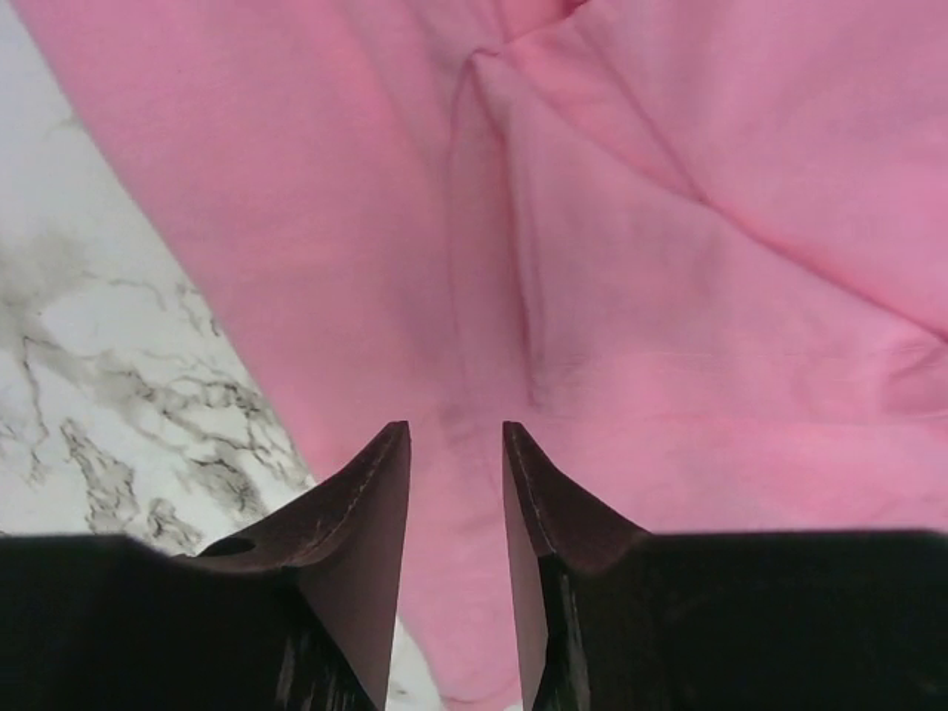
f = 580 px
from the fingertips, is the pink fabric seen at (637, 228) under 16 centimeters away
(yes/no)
yes
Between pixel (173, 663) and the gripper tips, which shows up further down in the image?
pixel (173, 663)
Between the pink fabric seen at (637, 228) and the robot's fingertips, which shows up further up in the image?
the pink fabric seen at (637, 228)
